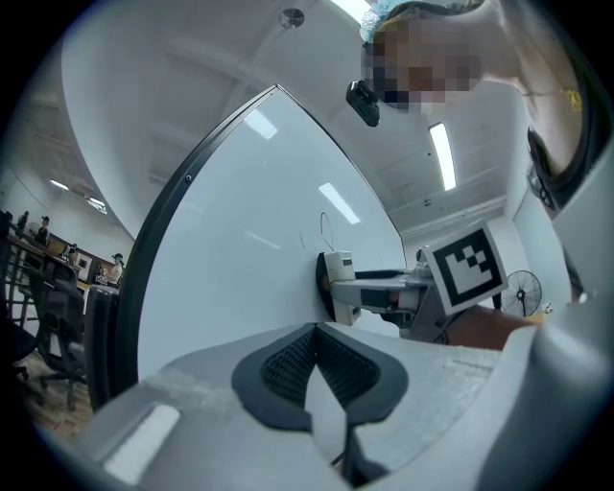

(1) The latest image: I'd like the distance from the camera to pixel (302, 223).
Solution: 21.5 cm.
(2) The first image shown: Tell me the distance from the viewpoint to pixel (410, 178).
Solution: 210.2 cm.
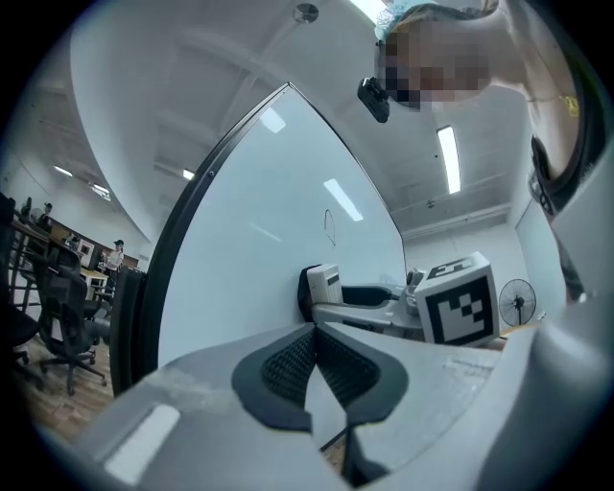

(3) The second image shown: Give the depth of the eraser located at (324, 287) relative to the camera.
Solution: 17.6 cm.
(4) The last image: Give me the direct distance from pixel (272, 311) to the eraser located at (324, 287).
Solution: 6.9 cm.
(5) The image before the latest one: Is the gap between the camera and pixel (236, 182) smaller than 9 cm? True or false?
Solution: False.
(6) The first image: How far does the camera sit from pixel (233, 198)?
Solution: 14.2 cm.
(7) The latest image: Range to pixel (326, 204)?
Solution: 28.9 cm.
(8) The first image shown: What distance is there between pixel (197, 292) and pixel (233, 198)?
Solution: 10.1 cm.
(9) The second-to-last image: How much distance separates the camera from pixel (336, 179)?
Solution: 36.1 cm.
